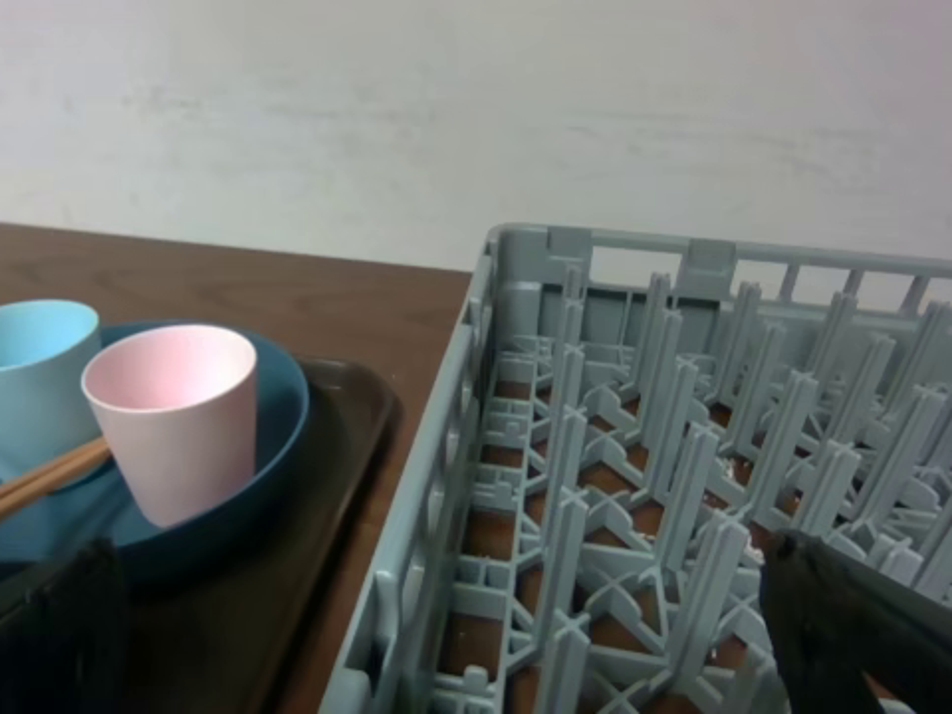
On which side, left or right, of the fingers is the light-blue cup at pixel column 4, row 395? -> Left.
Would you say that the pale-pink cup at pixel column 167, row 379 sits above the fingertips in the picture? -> Yes.
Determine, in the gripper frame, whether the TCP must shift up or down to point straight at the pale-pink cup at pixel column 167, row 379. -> Down.
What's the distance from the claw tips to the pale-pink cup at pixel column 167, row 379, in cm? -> About 26.4 cm.
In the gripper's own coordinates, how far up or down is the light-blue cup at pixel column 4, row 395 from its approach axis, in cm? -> Down: 6.7 cm.
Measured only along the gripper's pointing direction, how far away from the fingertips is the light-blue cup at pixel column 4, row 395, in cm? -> About 18.4 cm.
